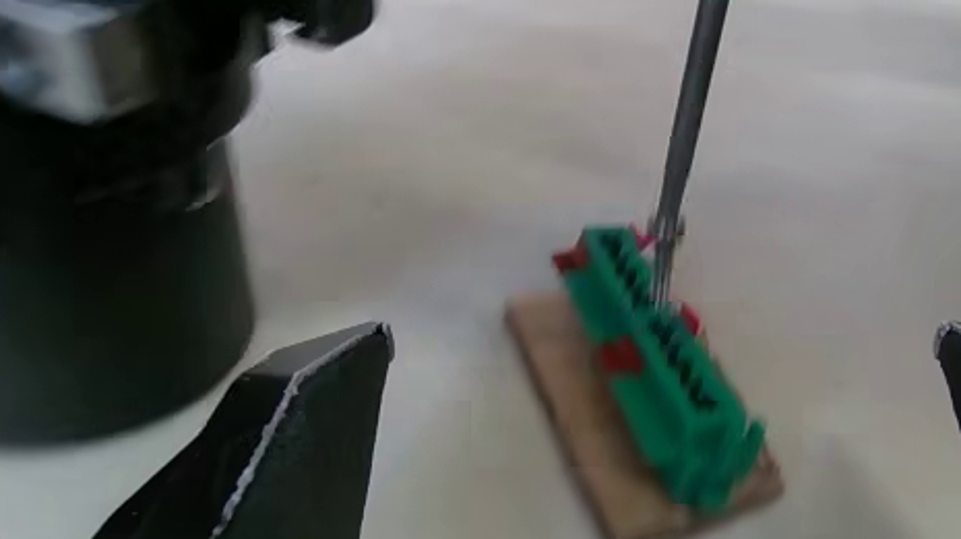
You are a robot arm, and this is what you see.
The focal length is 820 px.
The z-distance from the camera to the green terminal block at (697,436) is 0.103 m.
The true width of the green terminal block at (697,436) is 0.014 m.
